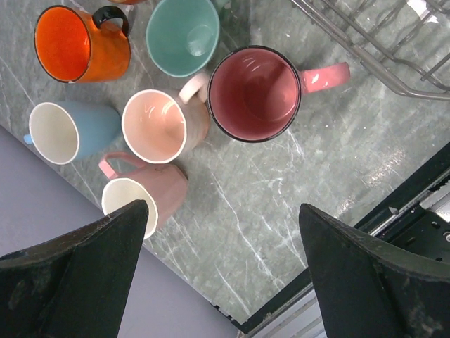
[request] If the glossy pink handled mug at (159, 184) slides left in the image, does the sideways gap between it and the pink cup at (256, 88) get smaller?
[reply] no
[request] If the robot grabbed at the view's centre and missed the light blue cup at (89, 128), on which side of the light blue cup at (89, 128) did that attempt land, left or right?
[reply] right
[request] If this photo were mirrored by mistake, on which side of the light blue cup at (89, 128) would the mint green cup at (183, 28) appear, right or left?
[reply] left
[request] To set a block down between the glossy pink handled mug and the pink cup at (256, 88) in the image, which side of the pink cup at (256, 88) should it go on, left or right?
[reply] left
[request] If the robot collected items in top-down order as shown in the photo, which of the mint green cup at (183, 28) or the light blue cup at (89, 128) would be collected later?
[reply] the light blue cup
